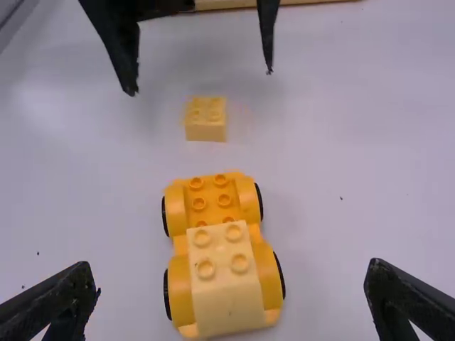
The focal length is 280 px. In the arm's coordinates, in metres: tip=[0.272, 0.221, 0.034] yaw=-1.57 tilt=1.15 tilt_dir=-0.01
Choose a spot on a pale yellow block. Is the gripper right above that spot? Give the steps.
Pale yellow block: pixel (226, 293)
Going straight down, the gripper lands at: (230, 307)
Gap right in the image ≈ -0.002 m
Gap up in the image ≈ 0.006 m
Image right, in the arm's axes = (cos(yaw), sin(yaw)) = (cos(-1.57), sin(-1.57)) = (0.001, -1.000)
Image up, in the arm's axes = (-sin(yaw), cos(yaw)) = (1.000, 0.001)
Move = gap right × image right + gap up × image up = -0.002 × (0.001, -1.000) + 0.006 × (1.000, 0.001) = (0.006, 0.002) m
Goal = tip + move = (0.272, 0.221) + (0.006, 0.002) = (0.278, 0.223) m
Length of the move = √(0.006² + 0.002²) = 0.006 m
Lined up (within 0.02 m)? 0.006 < 0.02, so yes
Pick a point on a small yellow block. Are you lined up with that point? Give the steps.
Small yellow block: pixel (206, 111)
Going straight down, the gripper lands at: (230, 307)
Gap right in the image ≈ -0.018 m
Gap up in the image ≈ 0.153 m
Image right, in the arm's axes = (cos(yaw), sin(yaw)) = (cos(-1.57), sin(-1.57)) = (0.001, -1.000)
Image up, in the arm's axes = (-sin(yaw), cos(yaw)) = (1.000, 0.001)
Move = gap right × image right + gap up × image up = -0.018 × (0.001, -1.000) + 0.153 × (1.000, 0.001) = (0.153, 0.018) m
Goal = tip + move = (0.272, 0.221) + (0.153, 0.018) = (0.425, 0.239) m
Length of the move = √(0.153² + 0.018²) = 0.154 m
Lined up (within 0.02 m)? 0.154 ≥ 0.02, so no
